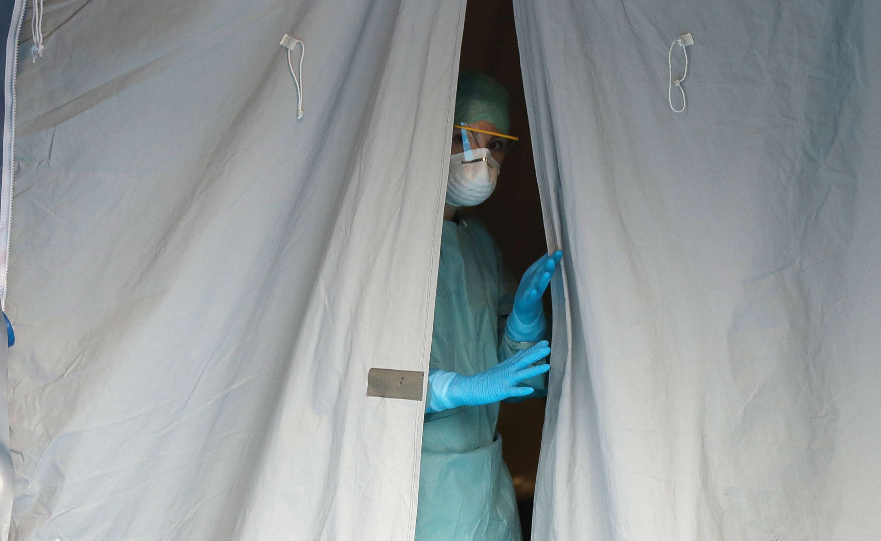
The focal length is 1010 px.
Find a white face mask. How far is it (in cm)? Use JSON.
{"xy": [471, 178], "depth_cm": 208.7}
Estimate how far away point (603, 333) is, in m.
1.773
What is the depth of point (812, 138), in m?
1.762
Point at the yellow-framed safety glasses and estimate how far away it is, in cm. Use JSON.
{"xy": [486, 132], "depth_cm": 203.7}
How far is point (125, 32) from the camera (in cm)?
178.1
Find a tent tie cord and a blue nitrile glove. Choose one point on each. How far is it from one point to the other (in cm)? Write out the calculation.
Tent tie cord: pixel (297, 78), depth ~ 181.0 cm
Blue nitrile glove: pixel (486, 382), depth ~ 189.8 cm
Gap in the image plane ~ 65.2 cm
Depth gap = 189.8 - 181.0 = 8.8 cm
Total distance = sqrt(gap in the image plane**2 + depth gap**2) = sqrt(65.2**2 + 8.8**2) = 65.8 cm
